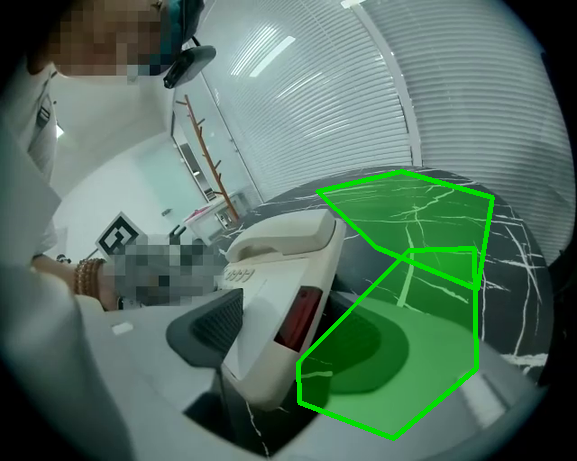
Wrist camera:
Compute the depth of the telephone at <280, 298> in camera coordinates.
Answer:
8.7 centimeters
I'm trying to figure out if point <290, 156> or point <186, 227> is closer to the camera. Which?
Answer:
point <290, 156>
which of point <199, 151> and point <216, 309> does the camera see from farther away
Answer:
point <199, 151>
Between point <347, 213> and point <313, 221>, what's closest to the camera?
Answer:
point <313, 221>
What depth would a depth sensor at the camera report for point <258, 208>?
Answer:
61.5 centimeters
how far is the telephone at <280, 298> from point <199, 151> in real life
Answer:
218.1 centimeters
